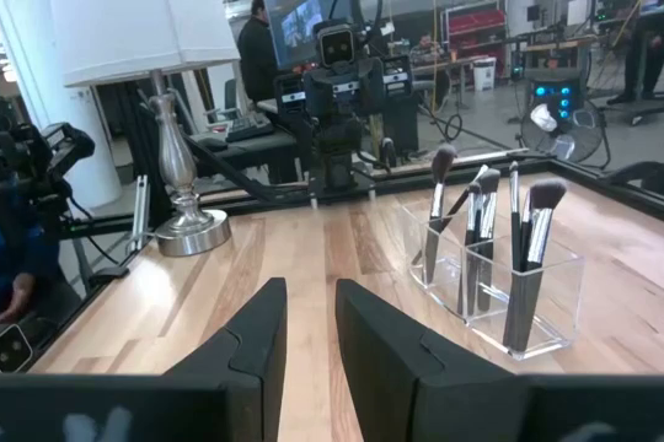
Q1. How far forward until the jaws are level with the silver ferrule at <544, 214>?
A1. 0.204 m

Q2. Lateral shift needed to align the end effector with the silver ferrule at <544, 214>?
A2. right 0.206 m

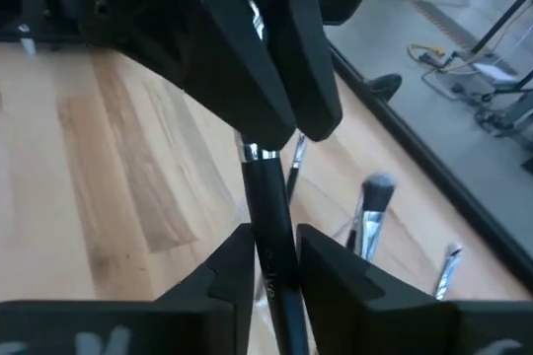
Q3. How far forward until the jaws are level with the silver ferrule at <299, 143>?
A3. 0.277 m

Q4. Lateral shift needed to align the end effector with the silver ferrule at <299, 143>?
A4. right 0.054 m

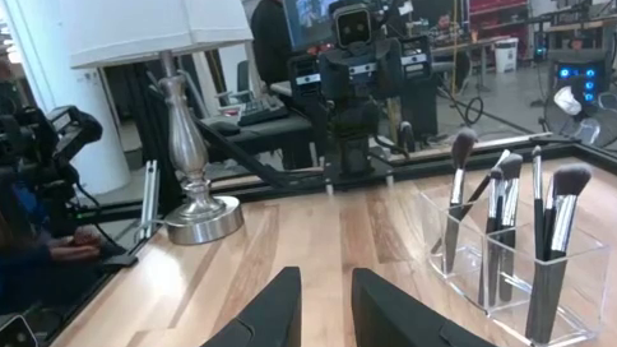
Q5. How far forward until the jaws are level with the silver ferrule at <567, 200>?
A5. 0.202 m

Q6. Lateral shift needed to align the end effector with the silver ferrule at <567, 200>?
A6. right 0.205 m

